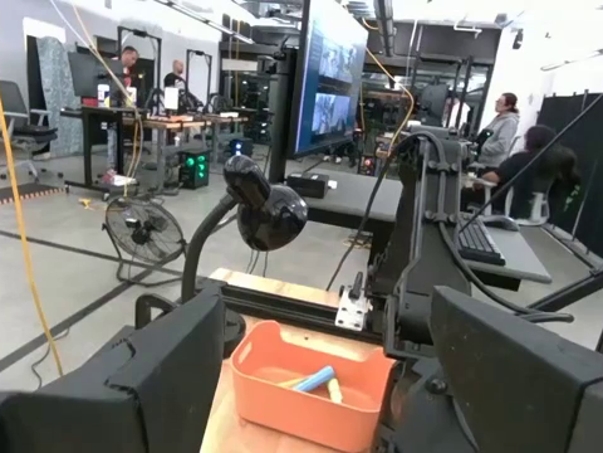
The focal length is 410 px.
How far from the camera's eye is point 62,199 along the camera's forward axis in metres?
4.442

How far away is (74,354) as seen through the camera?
6.548 ft

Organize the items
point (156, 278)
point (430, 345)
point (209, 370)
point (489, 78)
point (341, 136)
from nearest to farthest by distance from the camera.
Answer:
point (209, 370) < point (430, 345) < point (341, 136) < point (156, 278) < point (489, 78)

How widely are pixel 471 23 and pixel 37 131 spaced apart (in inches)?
243.54

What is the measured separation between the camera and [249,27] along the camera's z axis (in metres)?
6.142

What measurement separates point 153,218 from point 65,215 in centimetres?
175.7

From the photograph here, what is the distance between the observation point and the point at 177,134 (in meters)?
5.419

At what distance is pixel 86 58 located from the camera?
473.3 cm

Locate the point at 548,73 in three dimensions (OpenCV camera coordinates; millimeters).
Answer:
(3379, -2094, 5689)

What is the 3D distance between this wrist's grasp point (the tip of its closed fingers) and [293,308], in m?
0.713

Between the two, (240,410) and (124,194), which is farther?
(124,194)

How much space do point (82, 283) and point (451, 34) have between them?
5.815 meters

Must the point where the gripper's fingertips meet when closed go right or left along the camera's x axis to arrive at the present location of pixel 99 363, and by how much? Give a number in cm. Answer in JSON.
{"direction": "left", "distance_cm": 3.9}

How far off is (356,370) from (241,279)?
402 mm

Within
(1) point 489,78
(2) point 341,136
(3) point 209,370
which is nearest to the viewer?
(3) point 209,370

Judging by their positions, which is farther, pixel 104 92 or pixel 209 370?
pixel 104 92

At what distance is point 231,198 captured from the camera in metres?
0.650

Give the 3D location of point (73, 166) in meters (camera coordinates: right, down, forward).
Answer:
(-3.084, -0.806, 5.354)

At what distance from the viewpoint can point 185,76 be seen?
585.1 centimetres

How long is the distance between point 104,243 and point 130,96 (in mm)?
2139

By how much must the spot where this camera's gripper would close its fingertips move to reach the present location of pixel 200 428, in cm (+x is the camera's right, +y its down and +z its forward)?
(-2.8, 2.3, -2.3)

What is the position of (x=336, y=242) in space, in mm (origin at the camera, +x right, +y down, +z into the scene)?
(326, 152, 3944)

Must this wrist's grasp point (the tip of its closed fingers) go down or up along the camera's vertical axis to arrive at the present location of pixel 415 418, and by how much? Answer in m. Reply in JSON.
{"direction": "down", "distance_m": 0.112}

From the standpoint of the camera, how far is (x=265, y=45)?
6.179 metres

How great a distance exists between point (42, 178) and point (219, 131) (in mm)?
2436

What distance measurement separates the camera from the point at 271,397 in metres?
0.489
